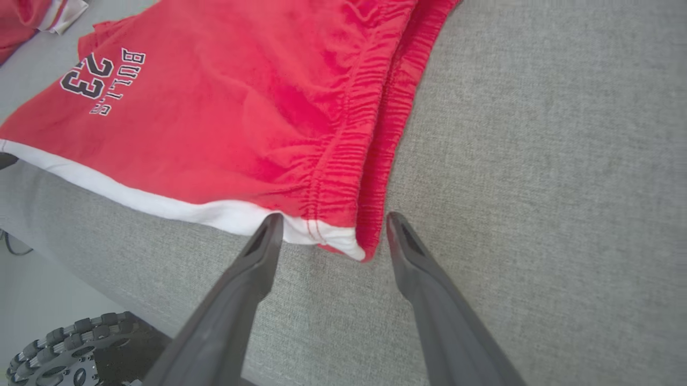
Prompt: Please identify which of point 600,281 and the garment seen at 241,107 is nearest the camera.
(a) point 600,281
(b) the garment seen at 241,107
Response: a

Prompt: What's the camera depth reading for point 224,127?
(a) 249 millimetres
(b) 151 millimetres
Response: b

Prompt: What is the depth value of point 297,109?
(a) 662 millimetres
(b) 234 millimetres
(c) 140 millimetres
(d) 394 millimetres
Response: c

